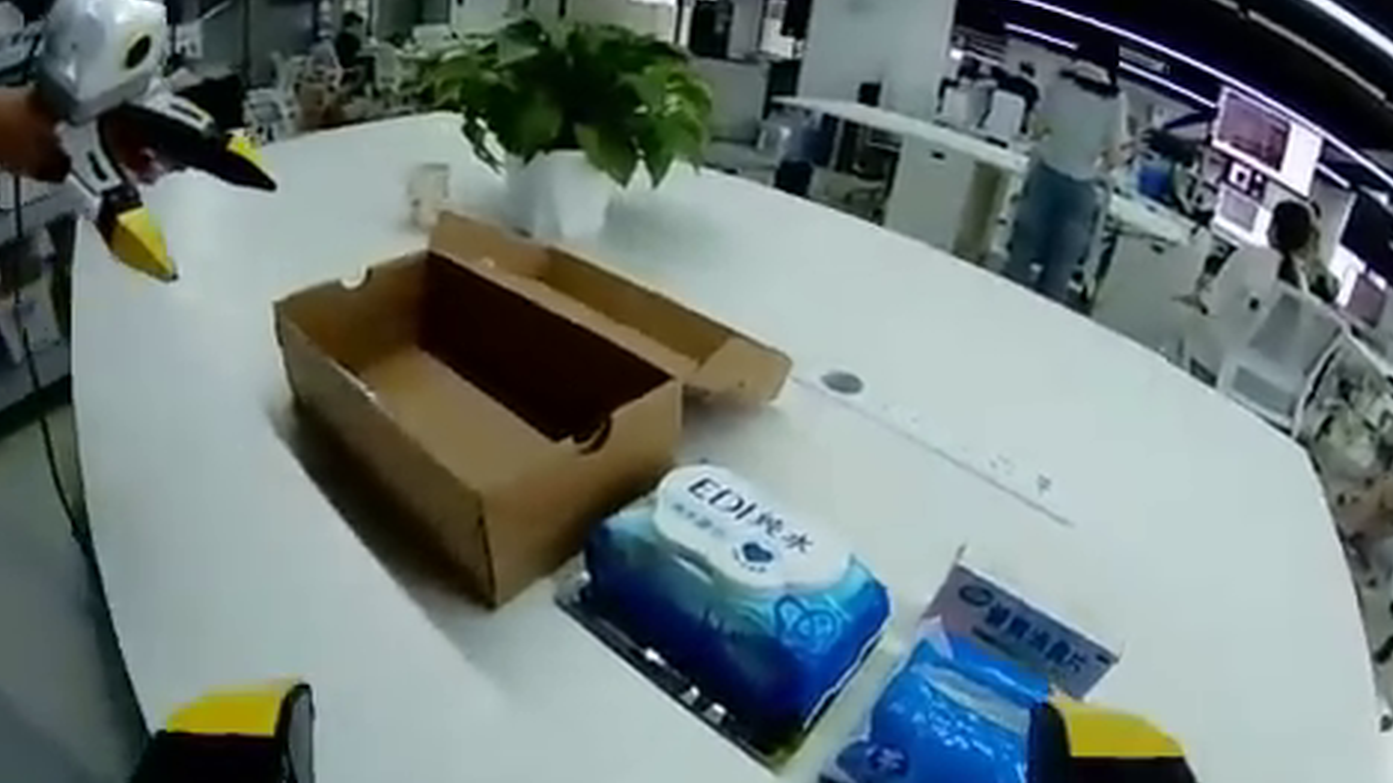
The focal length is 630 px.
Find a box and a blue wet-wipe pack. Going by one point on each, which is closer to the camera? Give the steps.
Box: pixel (495, 373), depth ≈ 49.7 cm
Blue wet-wipe pack: pixel (766, 611), depth ≈ 27.6 cm
Compare the depths: 27.6 < 49.7
Answer: blue wet-wipe pack
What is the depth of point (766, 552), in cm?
29.7
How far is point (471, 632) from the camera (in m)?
0.31
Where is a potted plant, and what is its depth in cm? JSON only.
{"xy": [567, 105], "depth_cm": 67.5}
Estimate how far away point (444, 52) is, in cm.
67.8
